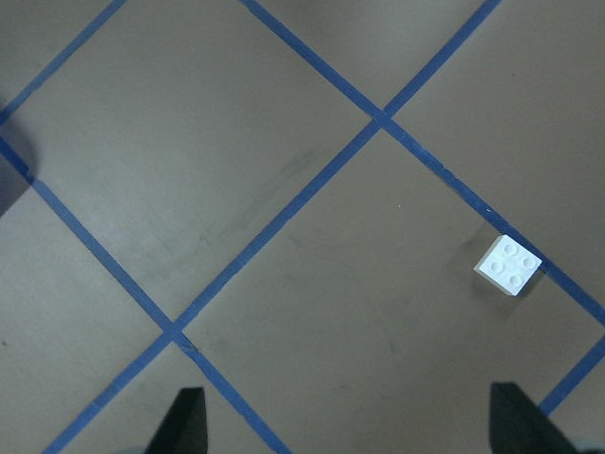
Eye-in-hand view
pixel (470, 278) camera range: 35 centimeters.
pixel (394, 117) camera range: 37 centimeters.
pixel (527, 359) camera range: 34 centimeters.
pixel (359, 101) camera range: 38 centimeters.
